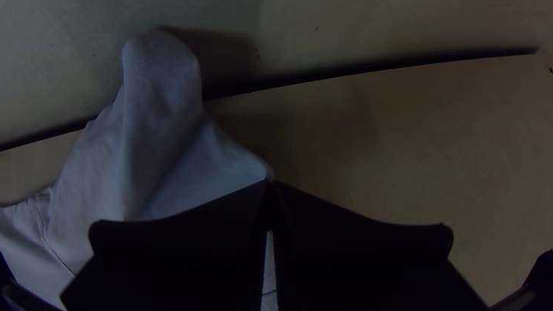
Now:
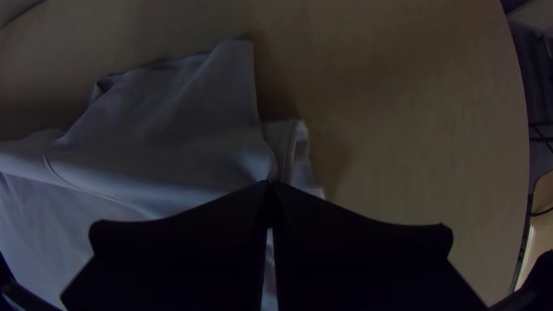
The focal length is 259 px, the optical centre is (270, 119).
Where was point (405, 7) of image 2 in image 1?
[488, 189]
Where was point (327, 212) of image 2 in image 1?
on the gripper
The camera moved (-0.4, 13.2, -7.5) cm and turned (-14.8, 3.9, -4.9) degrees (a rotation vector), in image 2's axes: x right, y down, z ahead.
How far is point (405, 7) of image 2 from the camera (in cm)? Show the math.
In image 1: (488, 189)
Lens distortion: too large to triangulate
Depth ≈ 20.8 cm
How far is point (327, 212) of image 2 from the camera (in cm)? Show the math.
In image 1: it moves with the camera, so can't triangulate
Depth ≈ 6.5 cm
